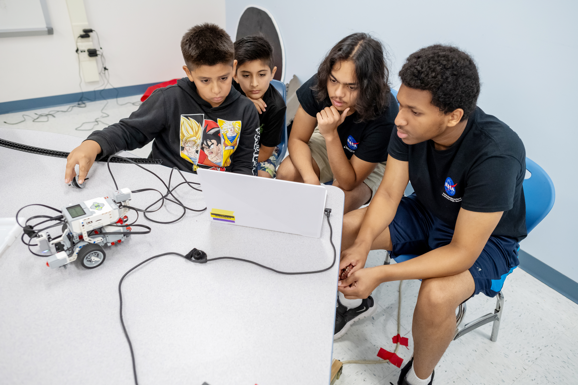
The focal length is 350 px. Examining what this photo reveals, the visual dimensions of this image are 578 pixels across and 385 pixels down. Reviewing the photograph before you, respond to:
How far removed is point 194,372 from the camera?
2.10 ft

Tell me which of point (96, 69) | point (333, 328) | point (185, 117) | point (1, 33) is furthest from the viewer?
point (96, 69)

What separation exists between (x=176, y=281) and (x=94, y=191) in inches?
17.4

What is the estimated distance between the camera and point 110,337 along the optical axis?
0.68 m

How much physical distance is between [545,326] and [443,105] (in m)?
1.25

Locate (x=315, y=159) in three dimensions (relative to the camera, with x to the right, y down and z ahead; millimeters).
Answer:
(133, -165, 1782)

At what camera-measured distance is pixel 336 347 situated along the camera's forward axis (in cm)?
141

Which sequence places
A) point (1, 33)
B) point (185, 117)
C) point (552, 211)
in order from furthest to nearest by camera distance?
1. point (1, 33)
2. point (552, 211)
3. point (185, 117)

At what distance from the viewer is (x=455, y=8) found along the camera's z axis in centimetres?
180

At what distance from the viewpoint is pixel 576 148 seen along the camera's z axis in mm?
1560

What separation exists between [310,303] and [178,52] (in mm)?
3542

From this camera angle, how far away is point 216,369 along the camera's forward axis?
0.65 metres

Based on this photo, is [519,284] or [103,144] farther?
[519,284]

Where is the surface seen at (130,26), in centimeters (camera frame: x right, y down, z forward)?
(-147, -154, 328)

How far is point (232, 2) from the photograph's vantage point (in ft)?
11.4

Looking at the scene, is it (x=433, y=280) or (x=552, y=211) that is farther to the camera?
(x=552, y=211)

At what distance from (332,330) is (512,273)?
5.21ft

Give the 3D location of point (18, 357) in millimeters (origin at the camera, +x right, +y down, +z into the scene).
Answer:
(-489, 299, 640)

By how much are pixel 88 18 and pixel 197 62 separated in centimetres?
253

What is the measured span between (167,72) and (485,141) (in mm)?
3421

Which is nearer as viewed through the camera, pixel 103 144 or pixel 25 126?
pixel 103 144

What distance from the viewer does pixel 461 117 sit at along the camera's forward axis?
40.1 inches

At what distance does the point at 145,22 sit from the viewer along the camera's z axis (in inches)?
131
